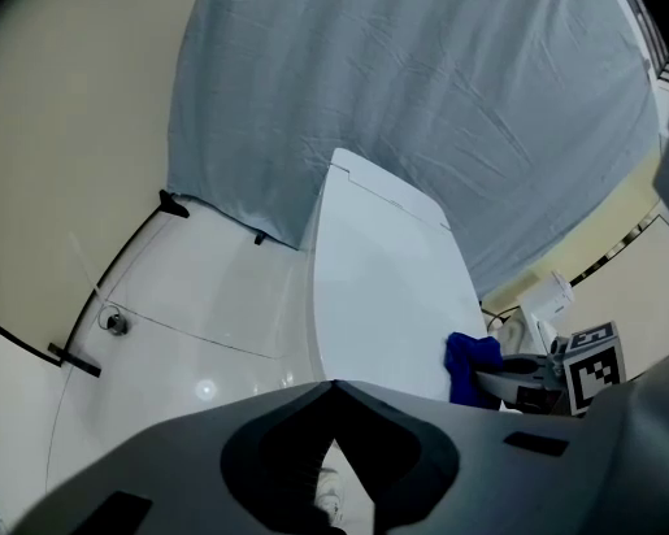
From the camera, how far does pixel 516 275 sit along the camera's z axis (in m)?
0.904

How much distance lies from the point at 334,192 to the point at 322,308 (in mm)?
245

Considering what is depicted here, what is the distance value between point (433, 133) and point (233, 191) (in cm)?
77.6

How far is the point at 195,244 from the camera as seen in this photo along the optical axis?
2.213ft

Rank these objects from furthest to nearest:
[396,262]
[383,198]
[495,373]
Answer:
1. [383,198]
2. [396,262]
3. [495,373]

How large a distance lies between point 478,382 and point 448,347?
65mm

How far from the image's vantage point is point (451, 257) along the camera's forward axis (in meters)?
0.436

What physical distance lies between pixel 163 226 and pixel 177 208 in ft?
0.349

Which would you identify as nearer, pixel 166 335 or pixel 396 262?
pixel 396 262

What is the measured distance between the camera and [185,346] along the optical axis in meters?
0.464

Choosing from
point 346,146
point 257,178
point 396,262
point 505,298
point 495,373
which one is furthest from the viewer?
point 505,298

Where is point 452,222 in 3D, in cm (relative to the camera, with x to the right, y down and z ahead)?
(49.2, -19.2, 74.0)

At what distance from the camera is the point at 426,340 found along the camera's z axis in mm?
251

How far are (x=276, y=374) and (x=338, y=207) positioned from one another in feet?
1.650

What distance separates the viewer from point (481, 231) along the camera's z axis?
74.8 cm

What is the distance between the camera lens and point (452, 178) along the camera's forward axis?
0.619 meters

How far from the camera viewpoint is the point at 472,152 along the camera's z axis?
1.778 ft

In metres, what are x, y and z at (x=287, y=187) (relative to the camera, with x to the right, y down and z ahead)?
(-0.178, -0.307, 0.715)

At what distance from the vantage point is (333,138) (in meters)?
0.585

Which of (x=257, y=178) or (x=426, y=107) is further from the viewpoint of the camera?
(x=257, y=178)

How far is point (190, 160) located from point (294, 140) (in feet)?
1.516

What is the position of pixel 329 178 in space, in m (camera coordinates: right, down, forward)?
(-0.011, -0.187, 0.394)
